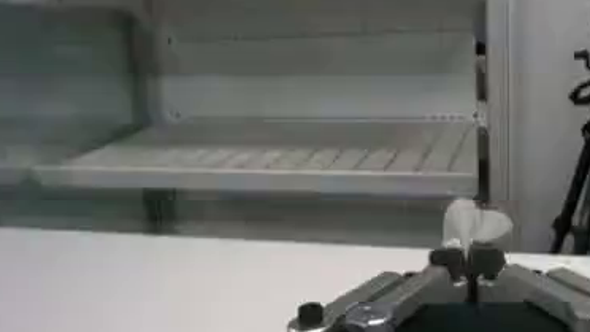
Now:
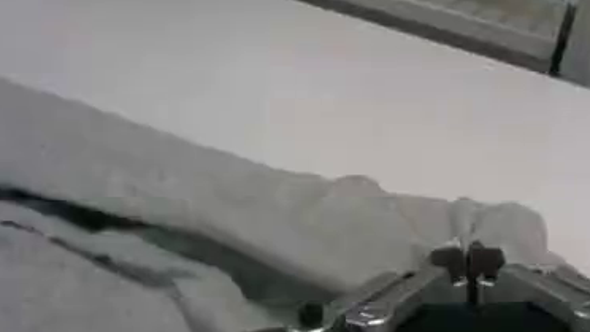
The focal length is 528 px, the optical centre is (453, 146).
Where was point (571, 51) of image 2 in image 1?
[501, 165]
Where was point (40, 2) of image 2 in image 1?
out of view
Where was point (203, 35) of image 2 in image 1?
out of view
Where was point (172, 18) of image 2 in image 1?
out of view
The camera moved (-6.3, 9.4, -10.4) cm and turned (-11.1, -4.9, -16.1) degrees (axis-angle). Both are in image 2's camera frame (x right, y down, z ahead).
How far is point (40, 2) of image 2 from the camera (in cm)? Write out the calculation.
Match in image 1: out of view, so can't triangulate
Estimated depth: about 53.8 cm
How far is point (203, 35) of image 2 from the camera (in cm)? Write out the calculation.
Match in image 1: out of view, so can't triangulate
Estimated depth: about 54.1 cm
